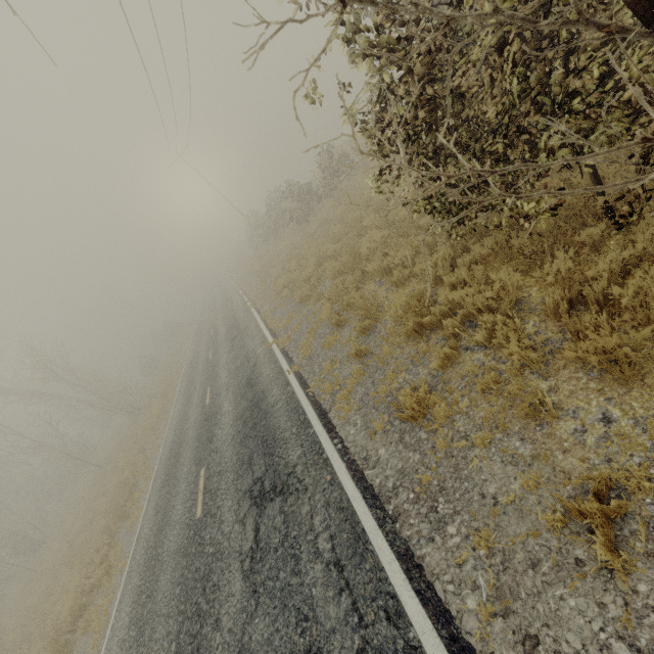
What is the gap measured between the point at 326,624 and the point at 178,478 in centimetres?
820

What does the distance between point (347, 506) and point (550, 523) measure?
2.54 meters

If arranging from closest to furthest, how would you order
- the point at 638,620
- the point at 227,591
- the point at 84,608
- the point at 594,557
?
the point at 638,620
the point at 594,557
the point at 227,591
the point at 84,608

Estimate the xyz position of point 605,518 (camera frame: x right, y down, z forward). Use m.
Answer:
(2.18, 1.50, 2.56)

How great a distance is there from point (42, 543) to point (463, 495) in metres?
32.4

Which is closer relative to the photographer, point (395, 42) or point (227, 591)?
point (395, 42)

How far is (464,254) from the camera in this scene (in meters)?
5.98

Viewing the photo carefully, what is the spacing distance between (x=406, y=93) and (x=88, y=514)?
74.6 ft

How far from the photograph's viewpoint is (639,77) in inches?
112

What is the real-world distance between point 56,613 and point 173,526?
7.57 metres

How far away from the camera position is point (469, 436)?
4008mm

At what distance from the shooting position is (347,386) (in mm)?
6711

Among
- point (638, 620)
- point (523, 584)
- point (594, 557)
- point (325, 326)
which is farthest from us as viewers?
point (325, 326)

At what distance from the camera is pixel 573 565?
2.64 metres

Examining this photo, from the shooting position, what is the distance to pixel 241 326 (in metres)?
17.7

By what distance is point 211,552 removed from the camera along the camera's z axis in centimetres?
626

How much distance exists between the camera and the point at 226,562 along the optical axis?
5.70 m

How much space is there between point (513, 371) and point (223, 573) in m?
5.68

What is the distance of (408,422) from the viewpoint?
490 cm

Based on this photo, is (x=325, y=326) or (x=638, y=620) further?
(x=325, y=326)

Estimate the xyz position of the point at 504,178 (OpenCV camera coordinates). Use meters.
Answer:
(2.47, -2.07, 4.55)

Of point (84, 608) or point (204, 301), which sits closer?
point (84, 608)

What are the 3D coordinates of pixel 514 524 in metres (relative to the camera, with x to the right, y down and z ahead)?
(1.79, 1.88, 3.11)
